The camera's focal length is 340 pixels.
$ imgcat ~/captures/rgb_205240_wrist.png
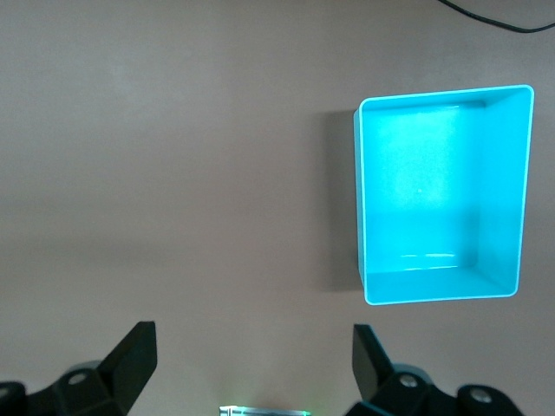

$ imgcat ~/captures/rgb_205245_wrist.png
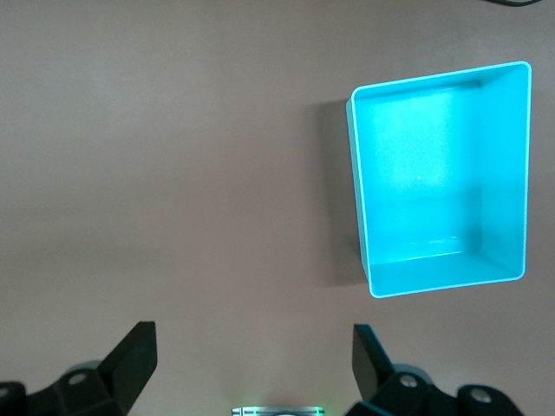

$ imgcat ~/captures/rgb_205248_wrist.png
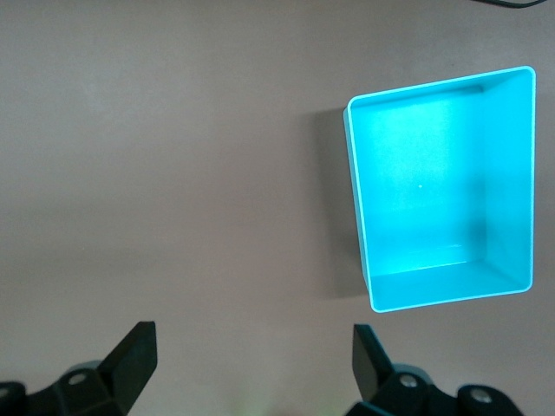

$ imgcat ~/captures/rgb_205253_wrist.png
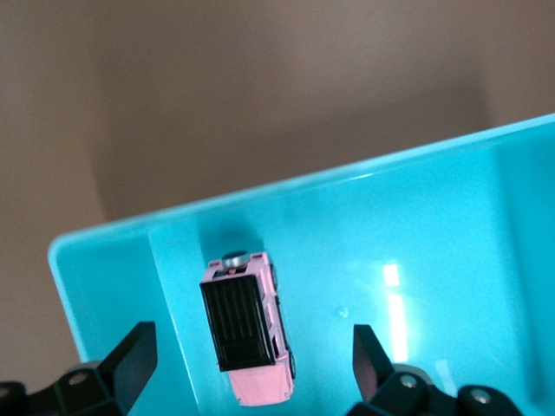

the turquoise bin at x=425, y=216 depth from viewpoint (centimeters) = 26.7
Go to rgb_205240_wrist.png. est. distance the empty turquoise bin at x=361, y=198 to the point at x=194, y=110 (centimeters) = 31.7
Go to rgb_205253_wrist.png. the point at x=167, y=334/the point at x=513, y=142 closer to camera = point at x=513, y=142
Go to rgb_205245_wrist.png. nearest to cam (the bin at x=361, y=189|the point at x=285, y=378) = bin at x=361, y=189
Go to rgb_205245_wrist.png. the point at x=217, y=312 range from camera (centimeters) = 64.2
